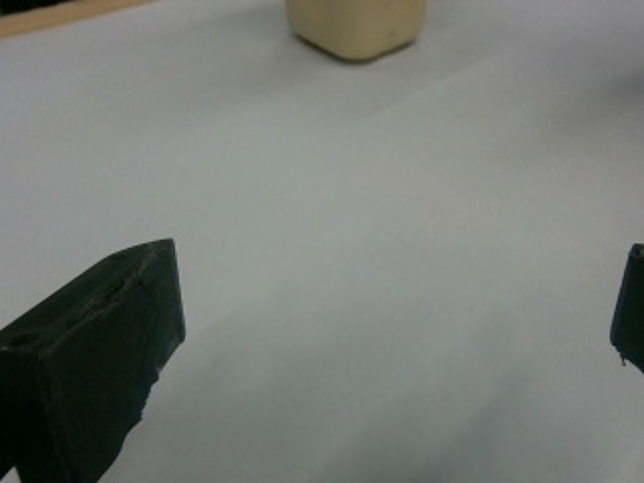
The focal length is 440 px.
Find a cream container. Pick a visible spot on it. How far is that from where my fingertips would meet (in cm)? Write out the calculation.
Where the fingertips would meet: at (393, 270), depth ≈ 11.4 cm
Cream container: at (357, 27), depth ≈ 28.4 cm
Forward = object depth - fingertip depth = 28.4 - 11.4 = 17.0 cm
Right of the fingertips ≈ -0.9 cm
Down from the fingertips ≈ -14.7 cm
Total distance = √(forward² + right² + down²) = √(17.0² + (-0.9)² + (-14.7)²) = 22.5 cm
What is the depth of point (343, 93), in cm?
28.4
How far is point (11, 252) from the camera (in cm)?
18.7
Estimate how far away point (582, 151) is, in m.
0.25
